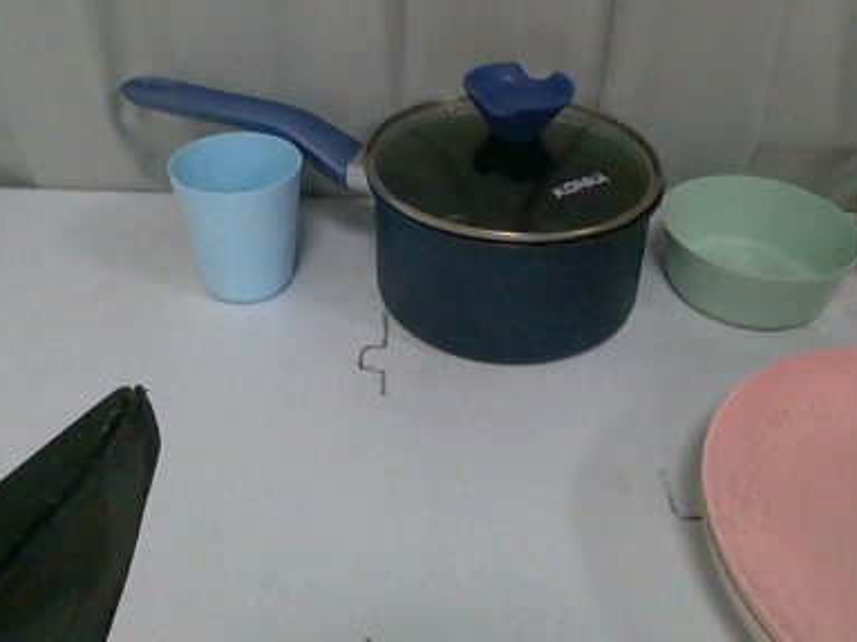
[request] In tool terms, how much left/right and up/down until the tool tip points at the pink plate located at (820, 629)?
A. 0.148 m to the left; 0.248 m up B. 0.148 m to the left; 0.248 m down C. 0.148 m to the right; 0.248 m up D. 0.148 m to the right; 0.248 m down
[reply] D
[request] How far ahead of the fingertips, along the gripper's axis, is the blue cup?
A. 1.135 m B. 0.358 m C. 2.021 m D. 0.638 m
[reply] B
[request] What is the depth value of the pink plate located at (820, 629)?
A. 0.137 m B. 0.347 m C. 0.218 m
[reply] B
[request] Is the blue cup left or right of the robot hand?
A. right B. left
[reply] B
